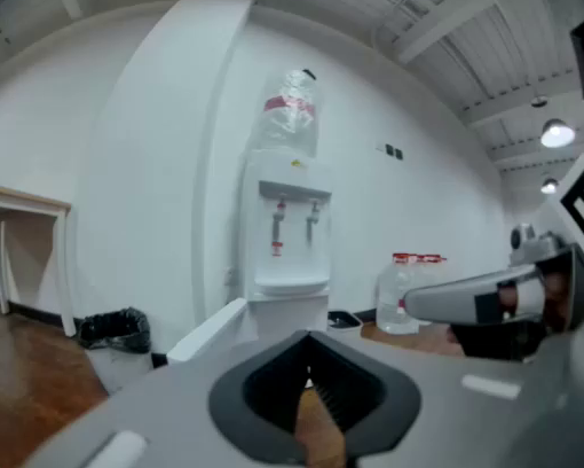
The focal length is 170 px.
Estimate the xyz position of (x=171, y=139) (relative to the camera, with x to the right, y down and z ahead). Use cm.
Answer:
(-45.4, -36.2, 53.6)

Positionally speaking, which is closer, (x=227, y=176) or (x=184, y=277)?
(x=184, y=277)

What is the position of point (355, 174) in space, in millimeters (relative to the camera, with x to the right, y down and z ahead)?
(419, -396, 1082)

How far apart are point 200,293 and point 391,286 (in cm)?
104.9

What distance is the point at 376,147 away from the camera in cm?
117.5

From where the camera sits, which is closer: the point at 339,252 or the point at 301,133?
the point at 301,133

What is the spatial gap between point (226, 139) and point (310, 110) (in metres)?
0.48

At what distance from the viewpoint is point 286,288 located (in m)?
0.46

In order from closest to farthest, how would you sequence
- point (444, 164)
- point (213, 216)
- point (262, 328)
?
point (262, 328) < point (213, 216) < point (444, 164)

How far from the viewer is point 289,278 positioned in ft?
1.66

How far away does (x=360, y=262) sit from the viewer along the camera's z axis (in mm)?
1047

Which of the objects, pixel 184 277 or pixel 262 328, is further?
pixel 184 277

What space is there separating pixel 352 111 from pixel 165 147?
1.25 metres

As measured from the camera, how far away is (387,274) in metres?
1.00

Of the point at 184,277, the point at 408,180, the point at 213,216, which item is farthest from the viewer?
the point at 408,180

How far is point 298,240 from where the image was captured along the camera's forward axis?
529mm

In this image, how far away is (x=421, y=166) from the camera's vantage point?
1383 millimetres

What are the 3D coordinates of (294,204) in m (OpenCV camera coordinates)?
(0.009, -0.090, 0.528)

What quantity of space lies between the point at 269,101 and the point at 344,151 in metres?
0.66

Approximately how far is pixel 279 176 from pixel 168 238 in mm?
430

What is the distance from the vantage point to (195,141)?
0.57m

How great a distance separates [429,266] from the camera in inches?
39.16

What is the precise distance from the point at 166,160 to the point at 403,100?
2221 millimetres
